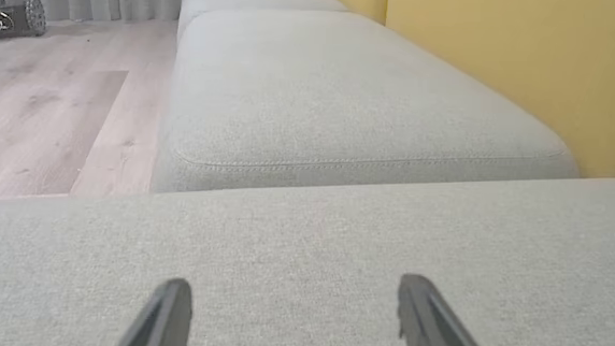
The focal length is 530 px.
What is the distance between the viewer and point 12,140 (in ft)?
5.102

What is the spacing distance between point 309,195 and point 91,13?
11.545 feet

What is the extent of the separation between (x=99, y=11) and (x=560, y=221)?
3.639 m

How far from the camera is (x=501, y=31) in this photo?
0.981m

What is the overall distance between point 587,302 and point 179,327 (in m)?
0.296

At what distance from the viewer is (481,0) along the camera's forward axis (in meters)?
1.069

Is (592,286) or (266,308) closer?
(266,308)

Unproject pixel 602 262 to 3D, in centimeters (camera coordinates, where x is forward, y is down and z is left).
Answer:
(35.3, 6.1, -19.9)

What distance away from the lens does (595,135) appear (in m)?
0.739

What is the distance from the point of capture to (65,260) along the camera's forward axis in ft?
1.139

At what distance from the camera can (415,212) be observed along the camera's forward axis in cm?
42.6

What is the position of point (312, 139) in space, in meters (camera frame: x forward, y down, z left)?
(0.659, -0.040, -0.005)

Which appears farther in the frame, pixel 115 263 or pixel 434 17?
pixel 434 17

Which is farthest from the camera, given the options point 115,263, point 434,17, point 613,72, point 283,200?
point 434,17

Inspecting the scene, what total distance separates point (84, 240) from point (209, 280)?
117 millimetres

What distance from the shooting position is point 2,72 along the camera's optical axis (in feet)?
7.467

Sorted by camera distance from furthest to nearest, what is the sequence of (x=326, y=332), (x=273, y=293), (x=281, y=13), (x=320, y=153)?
(x=281, y=13) > (x=320, y=153) > (x=273, y=293) > (x=326, y=332)

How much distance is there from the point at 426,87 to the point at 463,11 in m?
0.397

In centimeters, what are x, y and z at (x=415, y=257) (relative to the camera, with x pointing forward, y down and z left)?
(35.3, 5.7, -7.3)

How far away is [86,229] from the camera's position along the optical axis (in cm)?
39.2

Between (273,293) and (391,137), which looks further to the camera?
(391,137)

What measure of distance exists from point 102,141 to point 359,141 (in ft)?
3.679

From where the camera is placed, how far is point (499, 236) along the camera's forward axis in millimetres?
384
